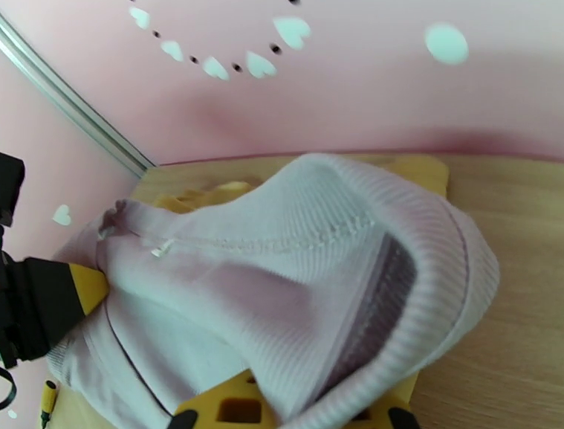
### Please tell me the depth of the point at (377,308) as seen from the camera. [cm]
About 6.5 cm.

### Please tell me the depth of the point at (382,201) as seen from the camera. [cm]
About 7.0 cm.

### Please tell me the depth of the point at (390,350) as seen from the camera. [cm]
About 5.1 cm.

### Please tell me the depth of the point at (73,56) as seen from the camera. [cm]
About 29.7 cm.

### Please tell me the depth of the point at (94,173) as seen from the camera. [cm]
About 46.1 cm.

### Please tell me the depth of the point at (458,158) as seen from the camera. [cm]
About 16.1 cm.

